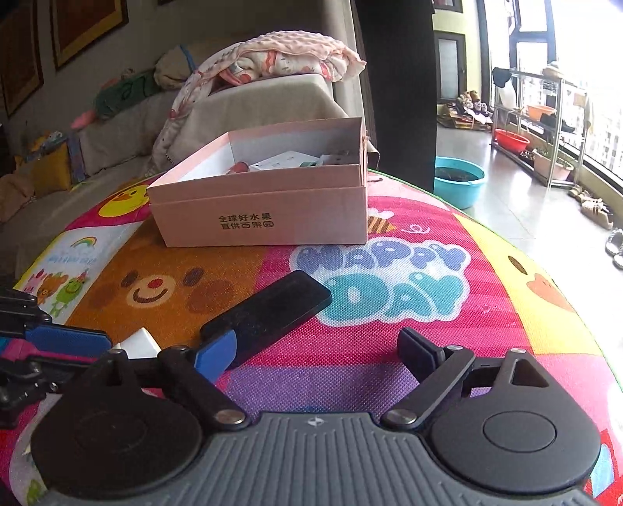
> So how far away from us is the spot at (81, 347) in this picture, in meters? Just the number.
0.128
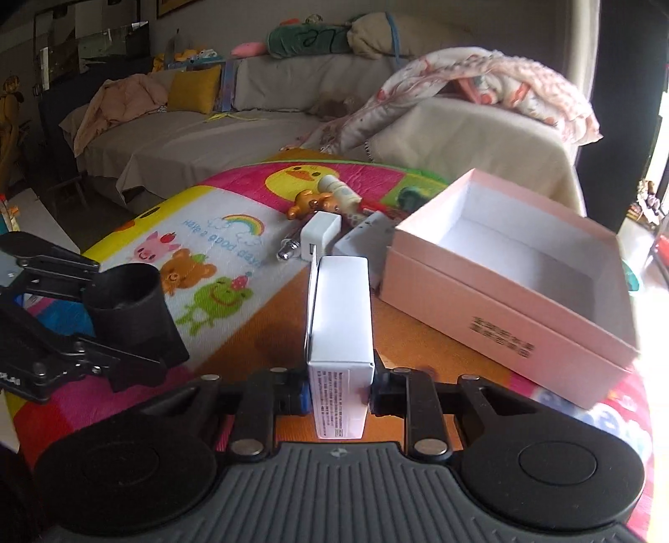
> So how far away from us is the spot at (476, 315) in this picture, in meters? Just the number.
0.198
